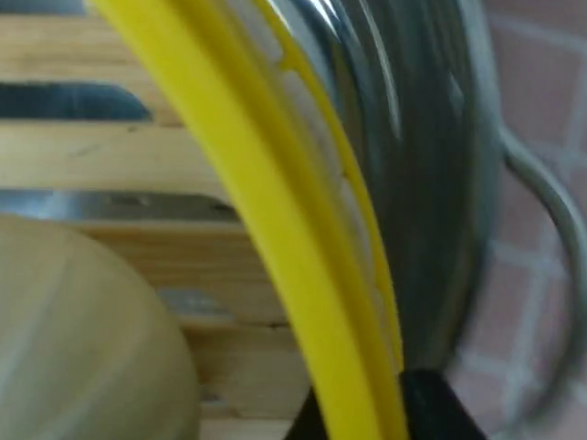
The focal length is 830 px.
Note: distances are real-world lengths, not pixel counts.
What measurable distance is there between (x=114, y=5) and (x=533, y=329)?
0.873 ft

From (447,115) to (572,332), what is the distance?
0.11 m

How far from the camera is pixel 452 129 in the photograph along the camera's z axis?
24.4 centimetres

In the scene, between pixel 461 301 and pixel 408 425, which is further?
pixel 461 301

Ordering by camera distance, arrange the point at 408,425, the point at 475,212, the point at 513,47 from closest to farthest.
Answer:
the point at 408,425, the point at 475,212, the point at 513,47

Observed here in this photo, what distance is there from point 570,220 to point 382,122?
95 mm

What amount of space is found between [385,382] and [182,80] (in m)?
0.03

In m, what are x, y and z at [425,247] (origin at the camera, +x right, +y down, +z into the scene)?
(0.040, 0.008, 0.249)

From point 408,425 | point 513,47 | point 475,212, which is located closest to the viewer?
point 408,425

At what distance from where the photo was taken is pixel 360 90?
25.6 cm

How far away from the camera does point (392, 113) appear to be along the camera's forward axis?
0.25 m

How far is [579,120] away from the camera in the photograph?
1.003 ft

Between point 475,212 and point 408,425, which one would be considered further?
point 475,212

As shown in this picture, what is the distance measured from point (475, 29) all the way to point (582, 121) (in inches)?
3.42

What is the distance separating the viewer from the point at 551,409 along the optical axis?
302 mm

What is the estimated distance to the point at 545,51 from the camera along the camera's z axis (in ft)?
1.01

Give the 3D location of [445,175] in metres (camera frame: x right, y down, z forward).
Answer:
(0.045, -0.013, 0.246)

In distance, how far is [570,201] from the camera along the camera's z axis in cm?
30.5

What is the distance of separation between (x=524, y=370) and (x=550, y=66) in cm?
11.5

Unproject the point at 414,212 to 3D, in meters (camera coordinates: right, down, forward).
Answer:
(0.037, -0.002, 0.252)

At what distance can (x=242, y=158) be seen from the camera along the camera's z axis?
0.223 ft

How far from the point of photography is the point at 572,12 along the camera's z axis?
308 mm
